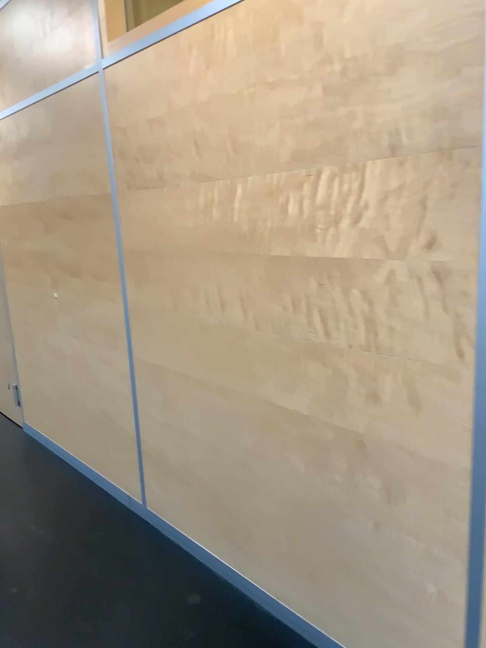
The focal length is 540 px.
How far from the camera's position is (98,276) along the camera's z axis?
2.60 m

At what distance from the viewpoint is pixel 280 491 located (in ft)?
5.99

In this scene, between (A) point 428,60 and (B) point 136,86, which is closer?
(A) point 428,60

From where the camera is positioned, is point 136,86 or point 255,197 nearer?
point 255,197

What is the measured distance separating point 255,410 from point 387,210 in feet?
2.77

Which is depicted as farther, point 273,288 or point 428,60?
point 273,288

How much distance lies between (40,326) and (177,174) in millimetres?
1815

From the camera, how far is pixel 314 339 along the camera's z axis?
5.22ft

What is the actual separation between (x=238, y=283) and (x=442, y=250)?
2.45ft

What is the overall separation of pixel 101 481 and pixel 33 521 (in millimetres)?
414

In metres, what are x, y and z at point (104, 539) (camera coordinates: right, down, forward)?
(-0.63, 1.02, 2.46)

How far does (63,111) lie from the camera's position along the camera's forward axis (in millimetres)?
2576

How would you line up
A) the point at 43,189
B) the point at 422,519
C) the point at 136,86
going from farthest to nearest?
the point at 43,189 → the point at 136,86 → the point at 422,519

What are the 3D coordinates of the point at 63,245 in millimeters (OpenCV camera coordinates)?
(-948, -379, 2854)

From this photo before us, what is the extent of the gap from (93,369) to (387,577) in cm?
181

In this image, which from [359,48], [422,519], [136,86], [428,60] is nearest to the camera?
[428,60]

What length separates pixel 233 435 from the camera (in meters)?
1.98

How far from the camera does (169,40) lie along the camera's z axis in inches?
73.8

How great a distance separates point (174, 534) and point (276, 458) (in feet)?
2.93

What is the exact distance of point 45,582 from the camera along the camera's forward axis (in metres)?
2.19

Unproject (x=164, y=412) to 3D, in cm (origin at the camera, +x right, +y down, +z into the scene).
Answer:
(-34, 42, 233)

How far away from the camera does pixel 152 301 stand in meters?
2.25

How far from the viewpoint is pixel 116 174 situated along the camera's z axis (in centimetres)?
229
